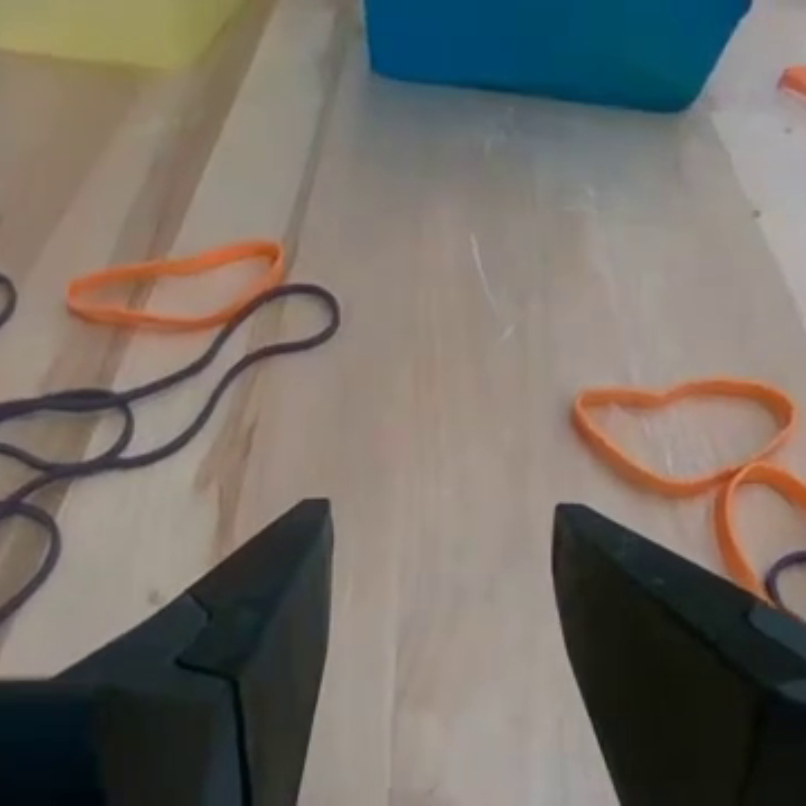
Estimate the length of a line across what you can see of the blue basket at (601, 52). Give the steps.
Physical span ≈ 16.5 cm
Opposite edges: (372, 55), (719, 55)
Span in the image = 719 - 372 = 347 px
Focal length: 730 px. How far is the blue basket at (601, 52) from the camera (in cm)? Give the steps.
Depth = focal length × physical span / span in the image = 730 × 16.5 / 347 = 34.7 cm
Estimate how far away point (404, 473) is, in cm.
21.1
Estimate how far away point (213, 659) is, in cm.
6.1
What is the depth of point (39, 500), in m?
0.20
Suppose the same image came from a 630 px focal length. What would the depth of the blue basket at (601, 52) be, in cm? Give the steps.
Depth = focal length × physical span / span in the image = 630 × 16.5 / 347 = 30.0 cm
